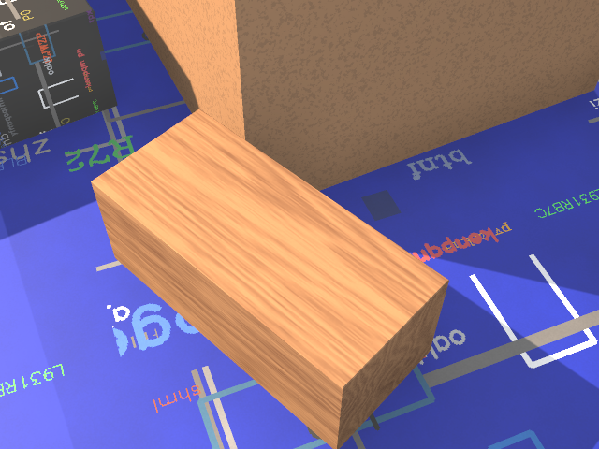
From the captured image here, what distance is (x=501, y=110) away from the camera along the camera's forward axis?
0.375 meters

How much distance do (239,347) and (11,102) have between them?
0.171 metres

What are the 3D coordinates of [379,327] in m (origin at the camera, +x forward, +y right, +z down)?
(0.249, 0.027, 0.034)

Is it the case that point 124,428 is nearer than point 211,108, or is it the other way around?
point 124,428

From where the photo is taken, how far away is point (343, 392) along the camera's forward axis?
23.8 cm

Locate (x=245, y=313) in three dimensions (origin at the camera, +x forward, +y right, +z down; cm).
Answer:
(25.6, -1.8, 3.1)

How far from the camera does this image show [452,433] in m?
0.278

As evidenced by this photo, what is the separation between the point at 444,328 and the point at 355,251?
0.210 feet

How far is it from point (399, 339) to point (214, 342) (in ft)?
0.270

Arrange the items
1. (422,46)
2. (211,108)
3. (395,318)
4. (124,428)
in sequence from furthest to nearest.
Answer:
(211,108) → (422,46) → (124,428) → (395,318)

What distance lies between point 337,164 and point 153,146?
8.8 cm

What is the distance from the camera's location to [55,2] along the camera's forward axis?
0.349 metres

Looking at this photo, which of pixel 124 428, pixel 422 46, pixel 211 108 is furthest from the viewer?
pixel 211 108

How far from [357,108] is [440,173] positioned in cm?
6.2

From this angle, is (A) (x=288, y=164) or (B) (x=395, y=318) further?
(A) (x=288, y=164)

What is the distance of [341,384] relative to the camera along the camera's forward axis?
0.773 ft

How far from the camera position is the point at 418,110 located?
34.5 cm

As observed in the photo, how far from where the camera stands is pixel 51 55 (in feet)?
1.148

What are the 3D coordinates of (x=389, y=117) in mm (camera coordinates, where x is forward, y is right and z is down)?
(339, 41, -48)

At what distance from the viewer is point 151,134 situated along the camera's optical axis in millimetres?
378

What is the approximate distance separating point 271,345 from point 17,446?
104mm

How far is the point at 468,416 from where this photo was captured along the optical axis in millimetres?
283
